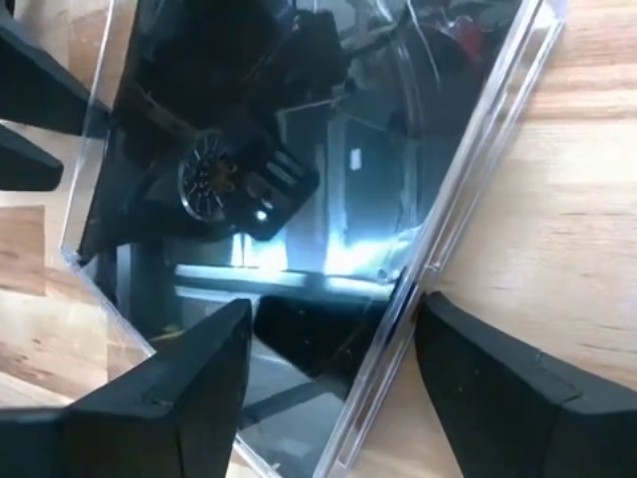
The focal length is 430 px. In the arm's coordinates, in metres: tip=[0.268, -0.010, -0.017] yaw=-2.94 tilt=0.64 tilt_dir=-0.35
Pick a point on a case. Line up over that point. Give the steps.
Case: at (293, 146)
Spot straight below the gripper: (341, 312)
Gap right in the picture ≈ -0.011 m
Gap up in the picture ≈ 0.041 m
Picture right, in the arm's axes = (cos(yaw), sin(yaw)) = (cos(-2.94), sin(-2.94)) = (-0.980, -0.200)
Picture up, in the arm's axes = (-sin(yaw), cos(yaw)) = (0.200, -0.980)
Move = gap right · picture right + gap up · picture up = -0.011 · (-0.980, -0.200) + 0.041 · (0.200, -0.980) = (0.019, -0.038) m
Goal = tip + move = (0.268, -0.010) + (0.019, -0.038) = (0.287, -0.048) m
Length of the move = √(0.019² + (-0.038)²) = 0.042 m
Lined up already (within 0.02 m)? 0.042 ≥ 0.02, so no
